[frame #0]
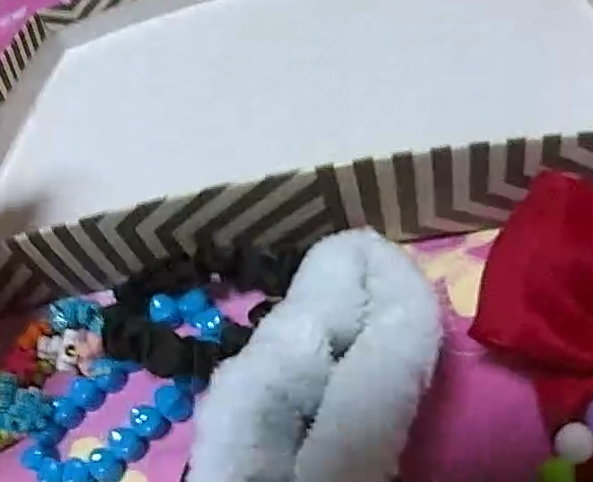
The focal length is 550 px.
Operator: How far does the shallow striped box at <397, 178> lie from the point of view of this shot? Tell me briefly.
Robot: 145 millimeters or so.
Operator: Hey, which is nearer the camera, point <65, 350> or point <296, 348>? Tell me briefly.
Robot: Point <296, 348>, by the look of it.
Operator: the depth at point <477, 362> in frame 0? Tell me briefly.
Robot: Around 137 millimeters.
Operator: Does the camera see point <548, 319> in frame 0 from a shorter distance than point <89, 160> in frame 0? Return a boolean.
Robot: true
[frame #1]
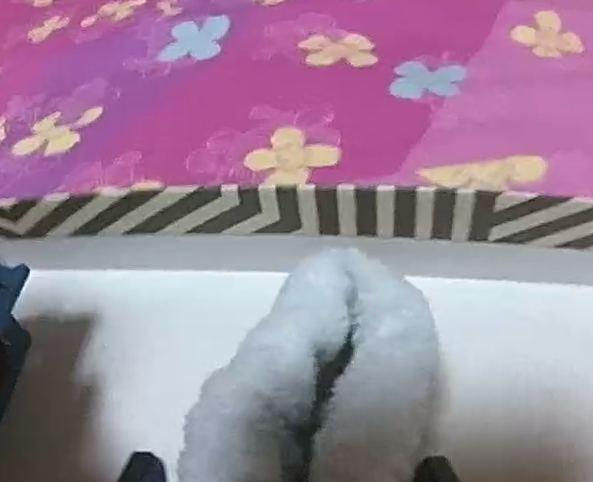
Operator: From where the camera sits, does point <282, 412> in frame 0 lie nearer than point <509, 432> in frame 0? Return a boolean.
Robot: true
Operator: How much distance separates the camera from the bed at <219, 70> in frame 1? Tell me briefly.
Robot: Roughly 282 millimeters.
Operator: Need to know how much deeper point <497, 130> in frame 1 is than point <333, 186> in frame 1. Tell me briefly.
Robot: 73 millimeters, approximately.
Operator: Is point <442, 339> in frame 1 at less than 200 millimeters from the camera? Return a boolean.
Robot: true
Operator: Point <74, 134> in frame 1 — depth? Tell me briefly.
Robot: 264 millimeters, roughly.
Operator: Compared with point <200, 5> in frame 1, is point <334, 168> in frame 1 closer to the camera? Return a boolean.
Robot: true
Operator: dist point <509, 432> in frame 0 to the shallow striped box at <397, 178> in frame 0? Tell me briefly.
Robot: About 71 millimeters.
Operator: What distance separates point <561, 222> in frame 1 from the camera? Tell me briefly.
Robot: About 144 millimeters from the camera.
